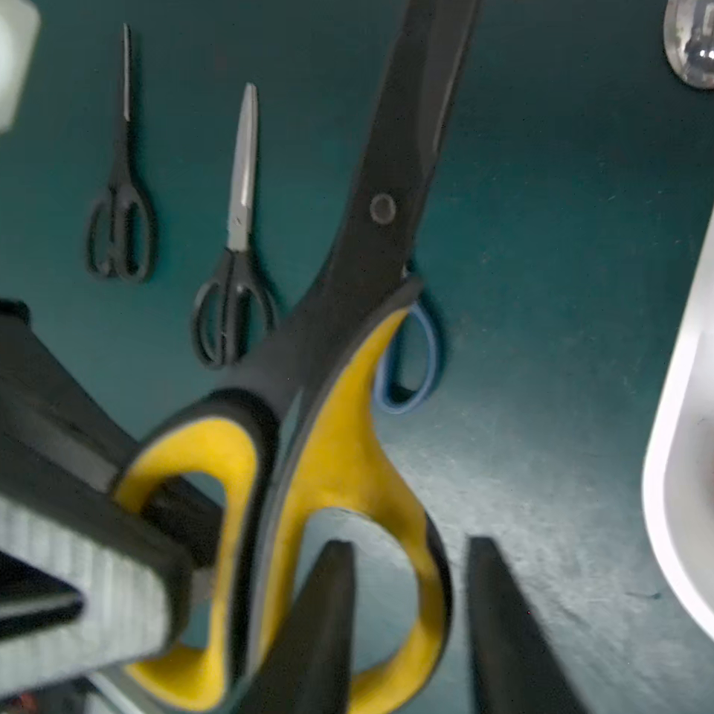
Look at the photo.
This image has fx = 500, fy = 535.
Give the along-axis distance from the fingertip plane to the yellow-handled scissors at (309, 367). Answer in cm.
~1.2 cm
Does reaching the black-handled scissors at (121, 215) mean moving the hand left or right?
Left
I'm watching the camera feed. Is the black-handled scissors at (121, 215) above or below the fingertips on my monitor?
Above
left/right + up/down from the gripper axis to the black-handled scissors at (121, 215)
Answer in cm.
Left: 20.2 cm; down: 2.8 cm
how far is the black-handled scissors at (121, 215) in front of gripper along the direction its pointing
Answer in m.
~0.286 m
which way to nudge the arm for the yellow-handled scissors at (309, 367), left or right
Left
